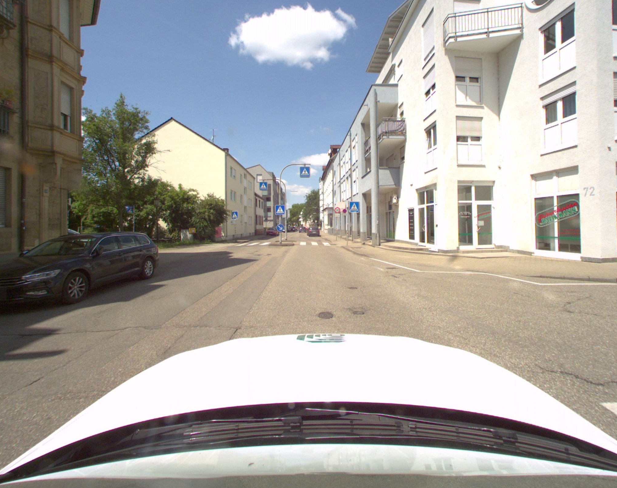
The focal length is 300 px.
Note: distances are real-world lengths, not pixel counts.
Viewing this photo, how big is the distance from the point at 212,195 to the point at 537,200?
27.3 meters

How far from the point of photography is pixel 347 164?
101ft

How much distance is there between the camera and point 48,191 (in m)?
10.5

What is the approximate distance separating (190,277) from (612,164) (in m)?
14.4

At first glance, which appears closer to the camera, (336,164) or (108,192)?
(108,192)

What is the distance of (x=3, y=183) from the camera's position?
926 centimetres

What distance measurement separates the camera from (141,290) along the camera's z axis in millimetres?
7810

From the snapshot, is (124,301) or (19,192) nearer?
(124,301)

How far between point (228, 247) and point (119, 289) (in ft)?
56.8

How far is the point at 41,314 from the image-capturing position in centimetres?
589

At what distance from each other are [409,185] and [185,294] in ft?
47.7

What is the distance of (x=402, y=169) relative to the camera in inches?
739

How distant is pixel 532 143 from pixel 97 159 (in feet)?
83.9

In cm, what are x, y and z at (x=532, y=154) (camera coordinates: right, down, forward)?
(932, -368, 1182)

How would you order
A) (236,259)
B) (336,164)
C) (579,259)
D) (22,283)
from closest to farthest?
(22,283) → (579,259) → (236,259) → (336,164)

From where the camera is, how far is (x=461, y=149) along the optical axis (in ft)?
43.9

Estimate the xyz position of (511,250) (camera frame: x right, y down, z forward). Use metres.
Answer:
(9.25, 0.28, 13.29)

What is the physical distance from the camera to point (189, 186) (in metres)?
32.1

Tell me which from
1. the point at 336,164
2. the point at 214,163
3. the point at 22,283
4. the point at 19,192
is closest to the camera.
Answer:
the point at 22,283

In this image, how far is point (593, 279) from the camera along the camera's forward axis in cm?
767

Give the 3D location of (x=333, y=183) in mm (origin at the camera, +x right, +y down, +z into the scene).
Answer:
(3661, -8910, 43258)

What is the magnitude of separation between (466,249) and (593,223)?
182 inches

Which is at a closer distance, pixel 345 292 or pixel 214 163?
pixel 345 292
